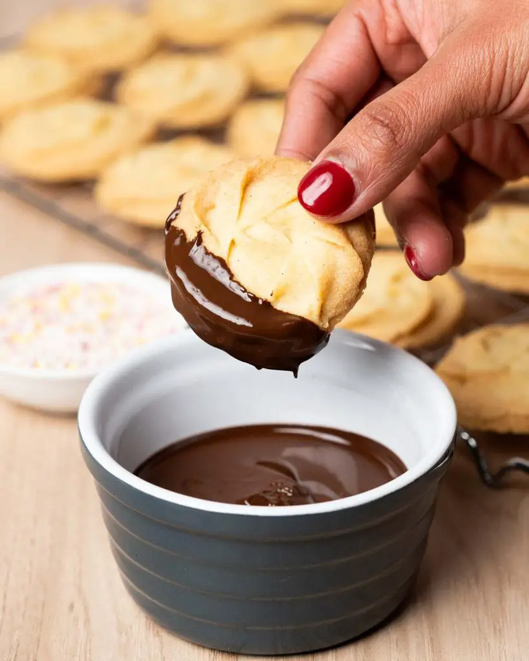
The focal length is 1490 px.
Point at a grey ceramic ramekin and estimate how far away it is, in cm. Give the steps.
Pixel: (267, 545)
Opposite edges: (97, 487), (433, 498)
Span in the image = √((433 - 97)² + (498 - 487)²) = 336 px
True span ≈ 8.0 cm
Depth = focal length · true span / span in the image = 1490 · 8.0 / 336 = 35.5 cm
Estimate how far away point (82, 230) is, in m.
0.589
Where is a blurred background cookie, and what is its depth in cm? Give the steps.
Pixel: (156, 178)
Opposite edges: (101, 206), (223, 145)
Span in the image = √((223 - 101)² + (206 - 145)²) = 136 px
True span ≈ 5.2 cm
Depth = focal length · true span / span in the image = 1490 · 5.2 / 136 = 57.0 cm
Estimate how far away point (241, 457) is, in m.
0.390
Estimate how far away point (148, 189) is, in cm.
55.4
